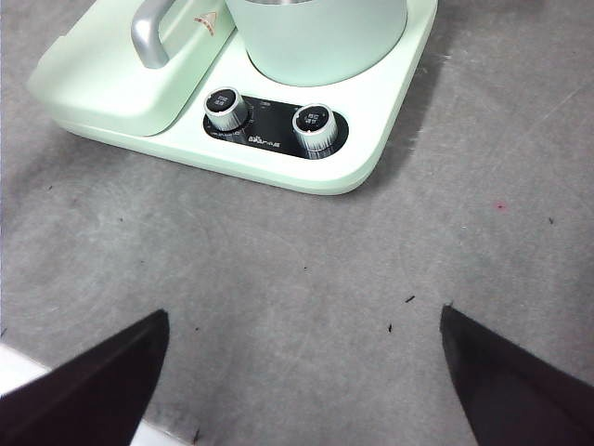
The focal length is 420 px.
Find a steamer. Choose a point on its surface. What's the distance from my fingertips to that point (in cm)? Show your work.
Where the fingertips would meet: at (307, 322), depth ~ 12.3 cm
Steamer: at (316, 38), depth ~ 32.6 cm
Ahead = object depth - fingertip depth = 32.6 - 12.3 = 20.3 cm
Right of the fingertips ~ 0.8 cm
Down from the fingertips ~ -17.2 cm
Total distance = sqrt(ahead**2 + right**2 + down**2) = sqrt(20.3**2 + 0.8**2 + (-17.2)**2) = 26.6 cm
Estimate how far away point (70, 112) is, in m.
0.397
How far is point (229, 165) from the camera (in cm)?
36.2
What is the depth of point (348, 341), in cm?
31.4
